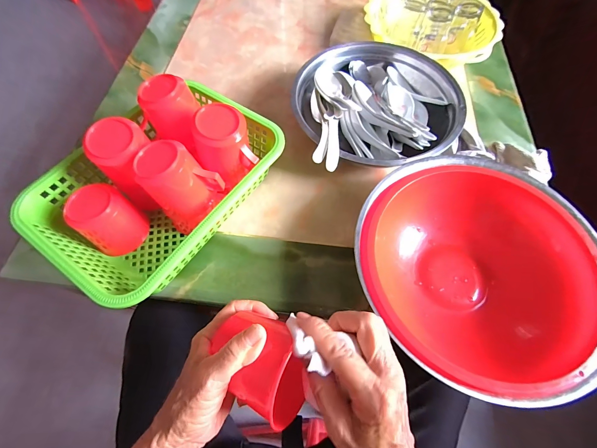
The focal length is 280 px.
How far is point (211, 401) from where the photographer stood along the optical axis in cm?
21.4

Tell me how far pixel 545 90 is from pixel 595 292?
3.465ft

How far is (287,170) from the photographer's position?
461mm

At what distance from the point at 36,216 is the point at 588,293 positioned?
2.111 feet

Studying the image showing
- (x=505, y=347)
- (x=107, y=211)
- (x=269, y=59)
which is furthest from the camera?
(x=269, y=59)

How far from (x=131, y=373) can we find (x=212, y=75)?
531 mm

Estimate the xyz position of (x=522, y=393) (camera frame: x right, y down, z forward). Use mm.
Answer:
(203, 154, 258)

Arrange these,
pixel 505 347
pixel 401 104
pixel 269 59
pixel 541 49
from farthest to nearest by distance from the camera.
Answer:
pixel 541 49 > pixel 269 59 > pixel 401 104 > pixel 505 347

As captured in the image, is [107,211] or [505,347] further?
[107,211]

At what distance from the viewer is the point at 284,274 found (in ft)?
1.251

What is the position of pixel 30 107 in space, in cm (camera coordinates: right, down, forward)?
(-115.0, -50.1, 122.4)

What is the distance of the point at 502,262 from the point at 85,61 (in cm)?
178.4

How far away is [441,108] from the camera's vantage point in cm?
45.7

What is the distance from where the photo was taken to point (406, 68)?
1.675ft

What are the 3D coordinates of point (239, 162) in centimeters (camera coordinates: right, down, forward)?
(-8.0, -8.3, 38.4)

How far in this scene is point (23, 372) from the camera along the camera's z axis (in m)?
0.723

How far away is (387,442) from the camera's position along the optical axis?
188 millimetres

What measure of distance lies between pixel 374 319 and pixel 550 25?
1.333 metres

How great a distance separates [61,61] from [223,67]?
129.7cm

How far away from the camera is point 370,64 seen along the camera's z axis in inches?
20.75

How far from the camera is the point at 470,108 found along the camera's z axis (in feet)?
1.710

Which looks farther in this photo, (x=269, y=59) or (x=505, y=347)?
(x=269, y=59)

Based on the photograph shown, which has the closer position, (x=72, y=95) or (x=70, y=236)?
(x=70, y=236)
